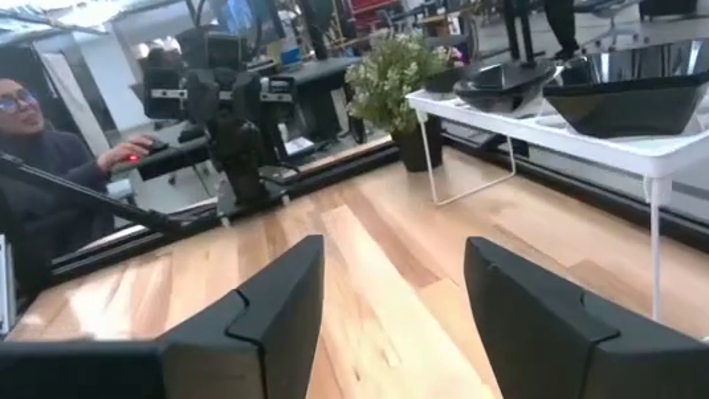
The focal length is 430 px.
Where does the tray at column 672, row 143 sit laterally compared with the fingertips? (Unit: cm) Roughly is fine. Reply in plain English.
The left/right displacement of the tray at column 672, row 143 relative to the tool tip is 16 centimeters right.
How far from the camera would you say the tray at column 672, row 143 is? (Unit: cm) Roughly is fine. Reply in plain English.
From the lens, the tray at column 672, row 143 is about 23 centimeters away.
